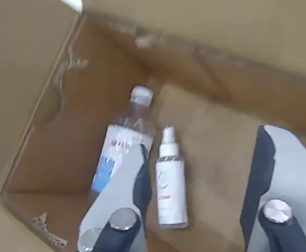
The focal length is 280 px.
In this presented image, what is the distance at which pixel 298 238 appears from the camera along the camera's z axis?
7.1 centimetres

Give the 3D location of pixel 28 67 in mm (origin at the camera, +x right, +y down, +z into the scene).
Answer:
(-134, -62, 334)

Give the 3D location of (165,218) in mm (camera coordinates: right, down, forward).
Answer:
(13, 120, 359)

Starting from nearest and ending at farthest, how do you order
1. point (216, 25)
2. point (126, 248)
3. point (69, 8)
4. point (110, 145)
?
point (126, 248), point (216, 25), point (69, 8), point (110, 145)

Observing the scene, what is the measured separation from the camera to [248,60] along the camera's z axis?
229 mm

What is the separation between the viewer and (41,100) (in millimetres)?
349

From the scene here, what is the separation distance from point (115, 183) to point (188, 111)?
1.054 feet

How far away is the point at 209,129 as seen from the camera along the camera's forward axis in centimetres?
39.7

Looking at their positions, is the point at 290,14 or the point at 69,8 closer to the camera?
the point at 290,14

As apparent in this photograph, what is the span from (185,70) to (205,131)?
9.6 centimetres

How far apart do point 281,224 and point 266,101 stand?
9.47 inches

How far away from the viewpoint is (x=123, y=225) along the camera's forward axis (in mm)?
87

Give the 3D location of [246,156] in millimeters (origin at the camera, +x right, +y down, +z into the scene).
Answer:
(120, 40, 360)

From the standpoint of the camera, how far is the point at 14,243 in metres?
0.302

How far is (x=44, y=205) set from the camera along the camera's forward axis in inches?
14.14

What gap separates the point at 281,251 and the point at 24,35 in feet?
1.090

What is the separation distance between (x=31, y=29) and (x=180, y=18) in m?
0.167

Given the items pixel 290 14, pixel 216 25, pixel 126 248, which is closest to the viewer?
pixel 126 248

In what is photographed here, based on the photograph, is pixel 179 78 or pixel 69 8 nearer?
pixel 69 8

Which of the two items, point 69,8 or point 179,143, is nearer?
point 69,8

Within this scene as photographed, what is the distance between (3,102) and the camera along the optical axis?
0.330 metres

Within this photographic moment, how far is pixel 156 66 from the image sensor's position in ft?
1.319
